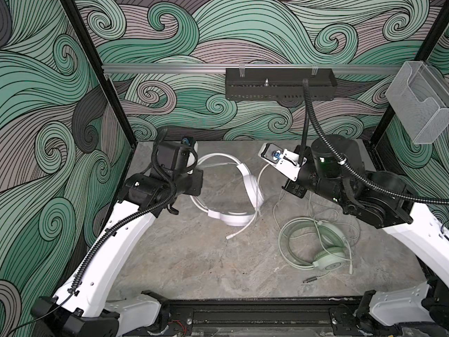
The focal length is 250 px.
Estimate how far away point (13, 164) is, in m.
0.62
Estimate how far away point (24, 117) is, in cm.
65.7
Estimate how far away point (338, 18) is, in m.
0.87
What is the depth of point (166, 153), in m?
0.52
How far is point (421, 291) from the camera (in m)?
0.51
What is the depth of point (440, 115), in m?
0.76
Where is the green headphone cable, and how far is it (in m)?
(282, 234), 0.931 m
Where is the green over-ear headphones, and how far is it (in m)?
(331, 257), 0.786 m
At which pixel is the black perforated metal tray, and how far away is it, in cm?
(284, 84), 98.0 cm
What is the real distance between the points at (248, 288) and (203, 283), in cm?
14.7
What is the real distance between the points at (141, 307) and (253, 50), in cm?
87.6
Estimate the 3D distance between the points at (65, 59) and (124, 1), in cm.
26.6
